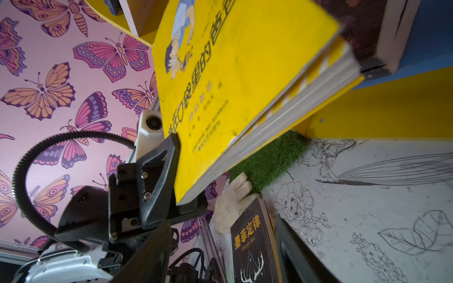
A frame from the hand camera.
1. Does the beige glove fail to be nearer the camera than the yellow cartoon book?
yes
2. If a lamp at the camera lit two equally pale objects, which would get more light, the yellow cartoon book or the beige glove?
the yellow cartoon book
